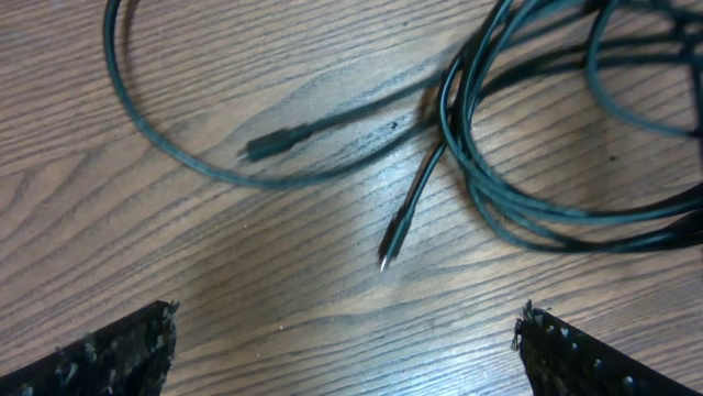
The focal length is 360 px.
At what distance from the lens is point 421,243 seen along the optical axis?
19.6 centimetres

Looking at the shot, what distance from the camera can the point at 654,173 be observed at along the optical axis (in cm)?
19.9

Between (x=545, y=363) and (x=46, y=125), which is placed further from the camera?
(x=46, y=125)

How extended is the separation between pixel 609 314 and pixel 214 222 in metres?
0.226

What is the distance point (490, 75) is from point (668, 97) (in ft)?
0.336

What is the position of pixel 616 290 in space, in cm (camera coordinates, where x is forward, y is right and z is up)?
(20.0, 14.9, -5.2)

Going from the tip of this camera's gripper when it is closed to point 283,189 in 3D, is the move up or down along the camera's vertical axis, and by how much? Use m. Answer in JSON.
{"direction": "up", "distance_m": 0.039}

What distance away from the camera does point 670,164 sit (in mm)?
200

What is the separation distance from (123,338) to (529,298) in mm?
194

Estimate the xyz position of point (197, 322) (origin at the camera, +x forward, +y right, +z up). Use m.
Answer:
(0.193, -0.085, -0.067)

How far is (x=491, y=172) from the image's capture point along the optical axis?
19.6 cm

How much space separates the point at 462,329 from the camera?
0.648ft

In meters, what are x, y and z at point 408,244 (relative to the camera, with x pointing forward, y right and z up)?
(0.196, 0.030, -0.025)

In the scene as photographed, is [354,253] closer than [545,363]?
No

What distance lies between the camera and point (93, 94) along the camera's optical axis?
18.9cm

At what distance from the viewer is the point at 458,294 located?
197 millimetres

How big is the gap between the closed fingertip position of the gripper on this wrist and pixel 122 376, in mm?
52

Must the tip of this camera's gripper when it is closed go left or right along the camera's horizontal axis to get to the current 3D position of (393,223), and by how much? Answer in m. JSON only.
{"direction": "right", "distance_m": 0.023}

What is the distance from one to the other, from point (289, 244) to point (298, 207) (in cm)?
2.1

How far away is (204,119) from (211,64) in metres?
0.030

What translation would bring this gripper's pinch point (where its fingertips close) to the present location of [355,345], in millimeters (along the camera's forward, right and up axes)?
(101, 2, -47)

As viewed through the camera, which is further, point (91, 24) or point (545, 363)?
point (91, 24)

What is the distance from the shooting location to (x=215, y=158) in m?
0.192

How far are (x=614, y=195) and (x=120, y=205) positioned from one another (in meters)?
0.272

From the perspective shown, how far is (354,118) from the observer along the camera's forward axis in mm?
194
